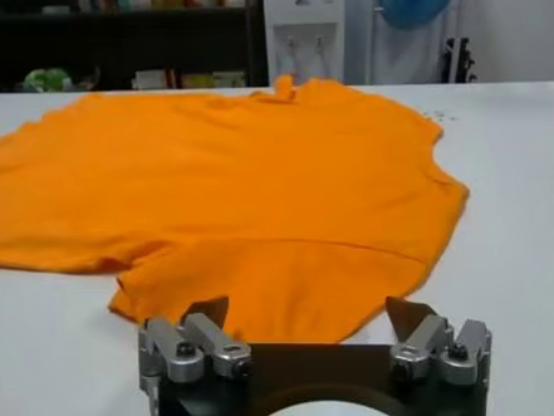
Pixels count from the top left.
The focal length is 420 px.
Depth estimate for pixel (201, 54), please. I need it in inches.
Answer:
~77.6 in
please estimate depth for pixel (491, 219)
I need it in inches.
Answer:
~12.7 in
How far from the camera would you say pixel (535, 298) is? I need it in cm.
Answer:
~24.7 cm
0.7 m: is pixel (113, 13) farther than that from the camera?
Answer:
yes
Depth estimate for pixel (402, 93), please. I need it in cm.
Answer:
~61.9 cm
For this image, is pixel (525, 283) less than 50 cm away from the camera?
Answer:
yes
